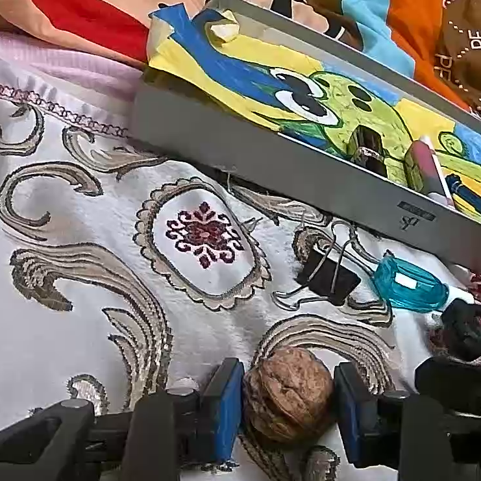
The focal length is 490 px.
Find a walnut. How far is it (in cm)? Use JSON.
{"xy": [288, 389], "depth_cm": 13.8}
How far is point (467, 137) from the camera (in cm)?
49.2
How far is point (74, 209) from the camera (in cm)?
19.3
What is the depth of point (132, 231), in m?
0.198
